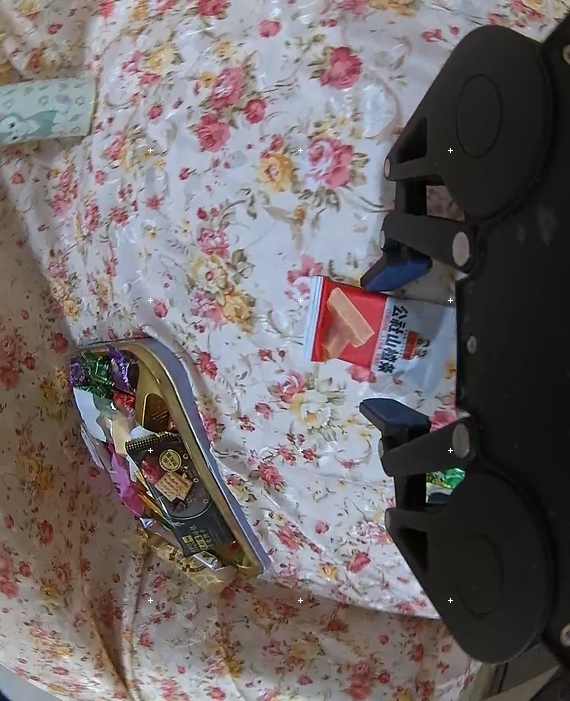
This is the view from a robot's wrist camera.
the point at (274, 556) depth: 31 cm.
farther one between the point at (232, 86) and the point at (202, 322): The point at (202, 322).
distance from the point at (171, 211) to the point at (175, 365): 11 cm.
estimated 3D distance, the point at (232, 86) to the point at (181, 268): 13 cm.
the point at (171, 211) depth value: 21 cm.
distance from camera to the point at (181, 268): 22 cm.
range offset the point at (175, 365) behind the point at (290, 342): 4 cm.
